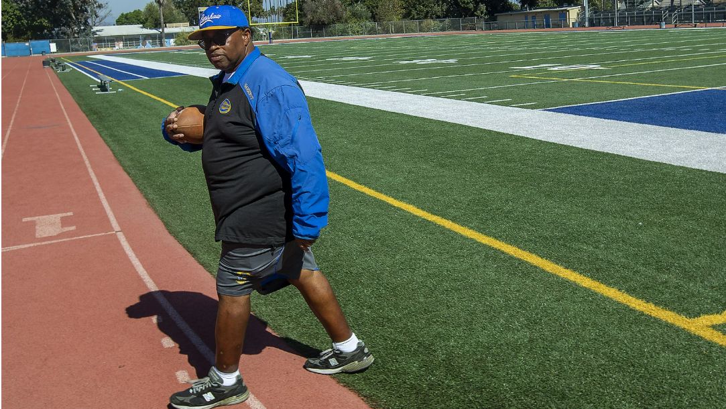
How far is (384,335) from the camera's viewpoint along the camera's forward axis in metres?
4.39

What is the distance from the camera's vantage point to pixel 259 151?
3500mm

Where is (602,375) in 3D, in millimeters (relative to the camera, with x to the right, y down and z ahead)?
(1241, 885, 3740)

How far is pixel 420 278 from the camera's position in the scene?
17.4 feet

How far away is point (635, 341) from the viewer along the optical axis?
4.12 m

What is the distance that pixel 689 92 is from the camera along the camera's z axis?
15000mm

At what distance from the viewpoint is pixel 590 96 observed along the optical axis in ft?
48.8

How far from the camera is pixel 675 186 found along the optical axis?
7488mm

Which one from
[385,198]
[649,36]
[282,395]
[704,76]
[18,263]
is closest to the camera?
[282,395]

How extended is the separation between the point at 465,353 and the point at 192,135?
1931 millimetres

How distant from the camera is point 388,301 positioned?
4.93 meters

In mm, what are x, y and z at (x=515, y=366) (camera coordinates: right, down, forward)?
(825, 874, 3895)

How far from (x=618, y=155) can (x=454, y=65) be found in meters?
17.5

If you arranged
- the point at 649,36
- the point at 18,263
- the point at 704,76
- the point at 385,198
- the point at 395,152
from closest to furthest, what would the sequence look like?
1. the point at 18,263
2. the point at 385,198
3. the point at 395,152
4. the point at 704,76
5. the point at 649,36

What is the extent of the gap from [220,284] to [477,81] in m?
16.7

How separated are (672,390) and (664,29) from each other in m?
54.2

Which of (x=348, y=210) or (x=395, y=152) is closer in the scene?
(x=348, y=210)

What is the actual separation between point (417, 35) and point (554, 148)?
213 ft

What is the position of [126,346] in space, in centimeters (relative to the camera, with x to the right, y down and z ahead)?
(-150, 90, 457)

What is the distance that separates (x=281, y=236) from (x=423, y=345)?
1.19m

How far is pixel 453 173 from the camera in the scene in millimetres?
8547

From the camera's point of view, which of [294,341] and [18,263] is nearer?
[294,341]

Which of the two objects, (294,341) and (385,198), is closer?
(294,341)
